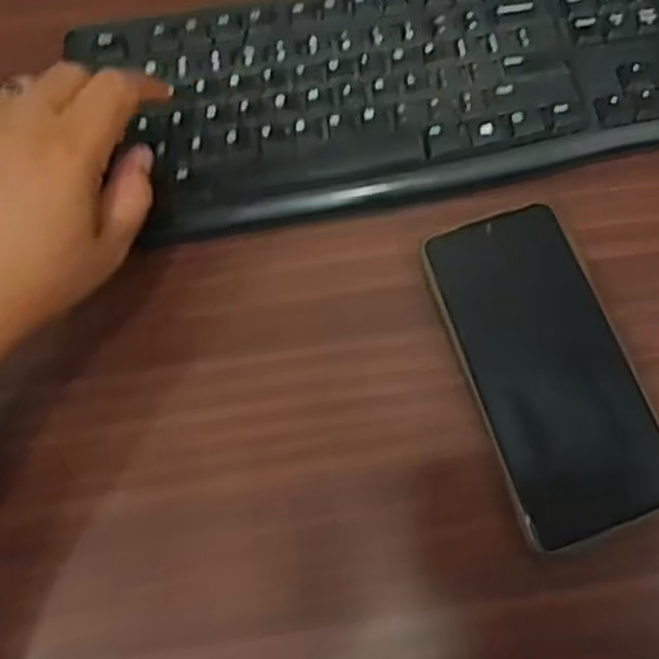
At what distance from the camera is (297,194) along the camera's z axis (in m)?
0.422

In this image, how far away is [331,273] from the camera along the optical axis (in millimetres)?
410

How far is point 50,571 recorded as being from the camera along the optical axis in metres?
0.390

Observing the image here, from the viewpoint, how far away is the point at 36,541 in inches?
15.51

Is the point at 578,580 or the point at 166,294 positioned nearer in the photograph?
the point at 578,580

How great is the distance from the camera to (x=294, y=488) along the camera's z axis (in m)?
0.381

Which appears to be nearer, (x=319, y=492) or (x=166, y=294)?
(x=319, y=492)

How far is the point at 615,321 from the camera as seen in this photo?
374 mm

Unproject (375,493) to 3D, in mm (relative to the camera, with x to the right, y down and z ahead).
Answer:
(23, 74, 373)

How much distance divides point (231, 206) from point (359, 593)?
20.2 cm

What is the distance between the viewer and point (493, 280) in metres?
0.390

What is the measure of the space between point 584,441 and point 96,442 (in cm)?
23.0

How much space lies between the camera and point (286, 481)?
0.383 metres

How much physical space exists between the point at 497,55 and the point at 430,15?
0.050m

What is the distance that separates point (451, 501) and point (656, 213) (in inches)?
7.40

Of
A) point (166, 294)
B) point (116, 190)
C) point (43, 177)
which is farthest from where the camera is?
point (166, 294)

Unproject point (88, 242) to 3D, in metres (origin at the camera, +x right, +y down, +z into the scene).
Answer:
(-0.100, -0.038, 0.346)

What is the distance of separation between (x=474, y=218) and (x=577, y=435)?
4.80 inches

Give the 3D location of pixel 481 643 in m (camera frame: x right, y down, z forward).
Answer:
(0.066, 0.131, 0.345)

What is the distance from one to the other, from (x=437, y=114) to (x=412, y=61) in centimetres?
4.0

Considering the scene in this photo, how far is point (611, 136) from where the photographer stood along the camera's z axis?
0.406 m

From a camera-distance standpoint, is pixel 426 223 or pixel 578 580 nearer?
pixel 578 580

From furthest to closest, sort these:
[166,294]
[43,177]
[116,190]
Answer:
[166,294] > [116,190] > [43,177]
